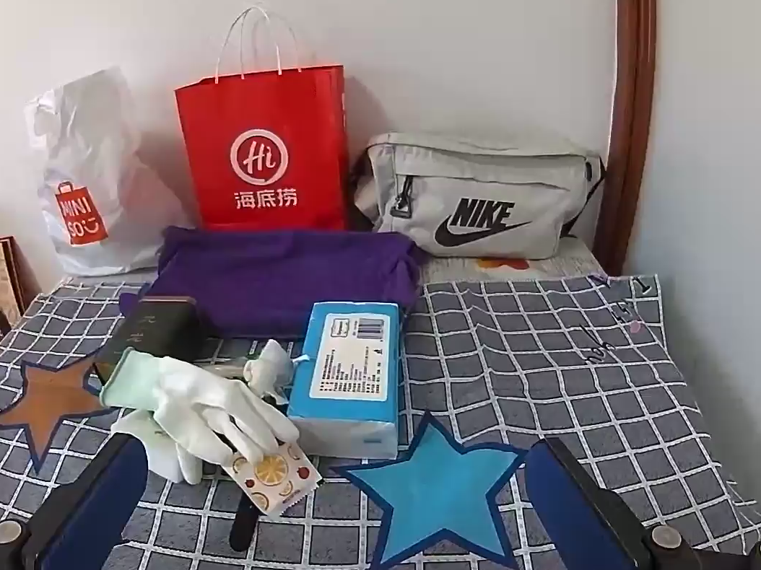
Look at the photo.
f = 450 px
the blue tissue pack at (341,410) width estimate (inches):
4
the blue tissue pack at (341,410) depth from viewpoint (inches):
14
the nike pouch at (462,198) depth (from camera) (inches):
24
